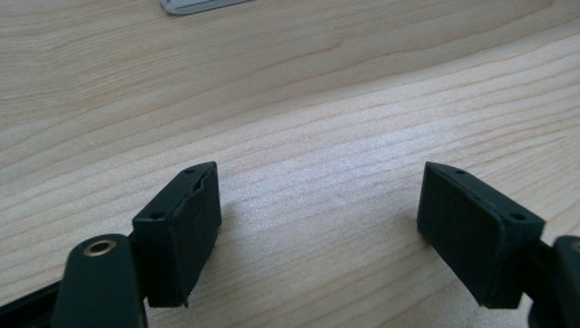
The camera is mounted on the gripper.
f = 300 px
**How far back from the lens is the point at (404,62) in centimeters?**
14 cm

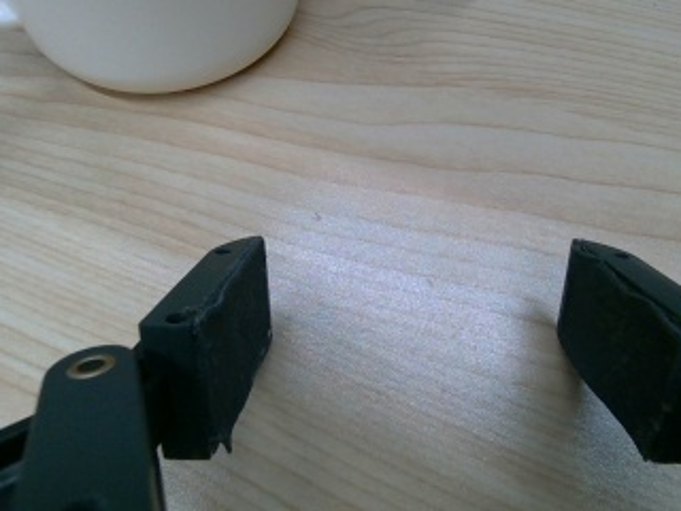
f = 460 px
**How far back from the lens is the point at (88,220) in centimeters?**
13 cm

